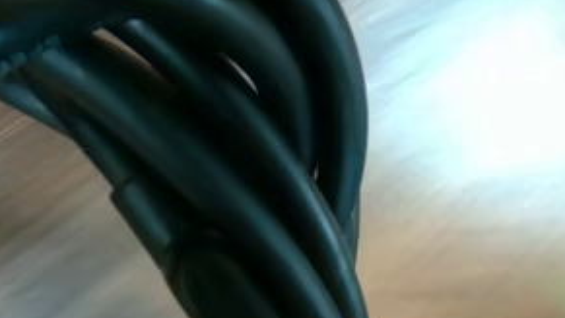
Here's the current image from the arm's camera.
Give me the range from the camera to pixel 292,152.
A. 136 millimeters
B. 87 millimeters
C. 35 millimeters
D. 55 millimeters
B
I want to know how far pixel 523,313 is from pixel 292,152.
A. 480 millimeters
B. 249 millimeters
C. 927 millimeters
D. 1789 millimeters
B
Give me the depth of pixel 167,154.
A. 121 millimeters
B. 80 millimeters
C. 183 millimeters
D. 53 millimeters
B
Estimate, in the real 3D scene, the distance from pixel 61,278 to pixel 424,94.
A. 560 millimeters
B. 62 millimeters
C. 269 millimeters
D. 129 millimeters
D
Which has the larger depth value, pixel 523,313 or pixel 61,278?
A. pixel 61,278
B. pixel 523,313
B
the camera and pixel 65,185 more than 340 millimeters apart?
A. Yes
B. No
B
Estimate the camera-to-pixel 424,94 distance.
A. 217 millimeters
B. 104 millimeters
A
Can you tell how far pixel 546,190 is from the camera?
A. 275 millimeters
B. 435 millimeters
A
